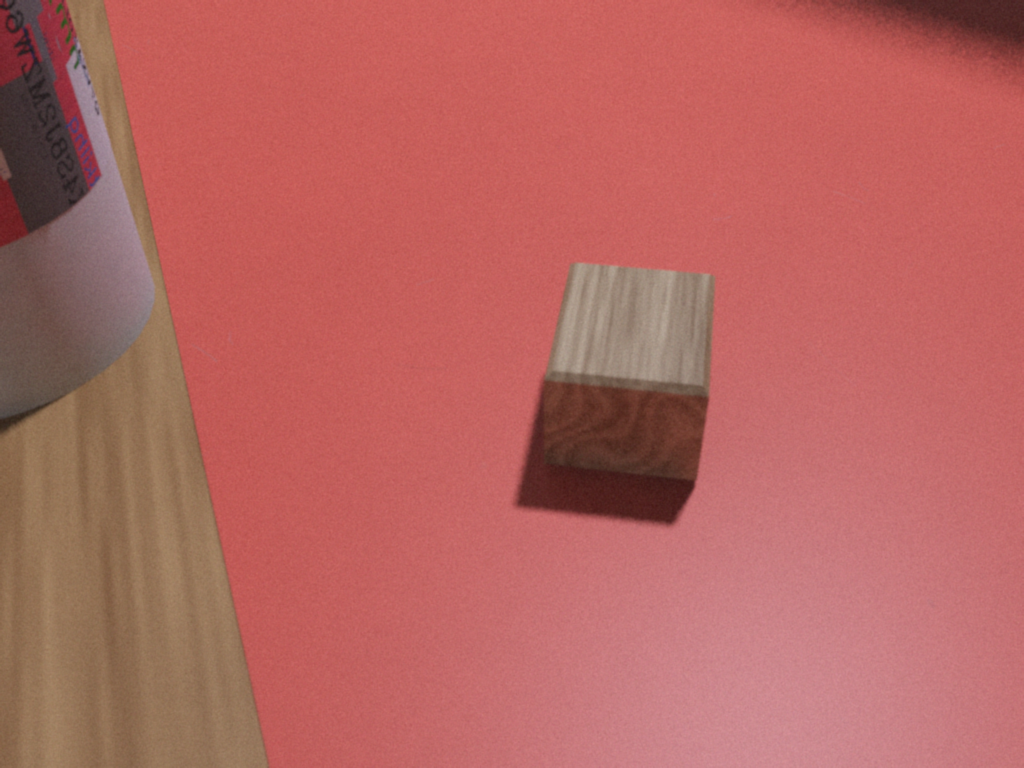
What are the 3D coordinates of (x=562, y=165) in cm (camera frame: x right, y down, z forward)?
(1.5, -6.3, 30.0)

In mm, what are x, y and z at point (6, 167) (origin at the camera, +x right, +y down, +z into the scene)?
(-96, -41, 199)

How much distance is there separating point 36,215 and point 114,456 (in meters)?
0.051

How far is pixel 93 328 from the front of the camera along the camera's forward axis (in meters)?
0.232

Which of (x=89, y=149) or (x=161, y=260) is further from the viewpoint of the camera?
(x=161, y=260)

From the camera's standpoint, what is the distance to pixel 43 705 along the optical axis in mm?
176

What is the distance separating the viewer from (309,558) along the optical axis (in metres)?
0.197

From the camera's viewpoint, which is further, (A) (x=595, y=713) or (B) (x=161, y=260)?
(B) (x=161, y=260)

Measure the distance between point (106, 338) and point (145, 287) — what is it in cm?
2.0

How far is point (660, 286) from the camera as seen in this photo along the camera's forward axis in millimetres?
215

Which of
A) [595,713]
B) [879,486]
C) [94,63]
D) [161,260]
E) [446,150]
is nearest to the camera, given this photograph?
[595,713]

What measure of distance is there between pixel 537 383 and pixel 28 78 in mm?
118

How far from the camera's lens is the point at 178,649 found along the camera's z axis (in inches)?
7.22

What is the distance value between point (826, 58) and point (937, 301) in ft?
0.430

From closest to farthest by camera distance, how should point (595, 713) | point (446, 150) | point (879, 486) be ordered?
1. point (595, 713)
2. point (879, 486)
3. point (446, 150)

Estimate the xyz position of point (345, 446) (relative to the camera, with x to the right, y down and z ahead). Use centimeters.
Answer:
(-3.5, 1.3, 21.9)

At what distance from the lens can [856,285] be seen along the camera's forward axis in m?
0.256

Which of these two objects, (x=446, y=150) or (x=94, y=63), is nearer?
(x=446, y=150)

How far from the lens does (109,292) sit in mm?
234

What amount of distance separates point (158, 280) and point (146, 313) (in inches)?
0.63

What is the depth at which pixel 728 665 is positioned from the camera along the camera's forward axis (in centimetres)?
17.8

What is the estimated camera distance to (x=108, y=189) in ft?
0.751
